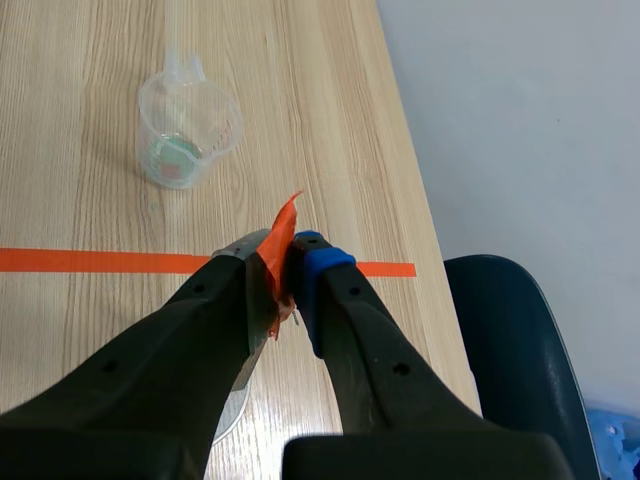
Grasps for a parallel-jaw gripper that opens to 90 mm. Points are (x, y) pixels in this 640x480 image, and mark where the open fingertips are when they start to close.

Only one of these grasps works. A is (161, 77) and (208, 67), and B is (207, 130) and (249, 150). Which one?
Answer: B

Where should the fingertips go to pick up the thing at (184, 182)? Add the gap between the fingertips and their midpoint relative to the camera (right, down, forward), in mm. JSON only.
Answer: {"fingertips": [[119, 142], [161, 122]], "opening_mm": 46, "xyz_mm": [-169, -96, 356]}

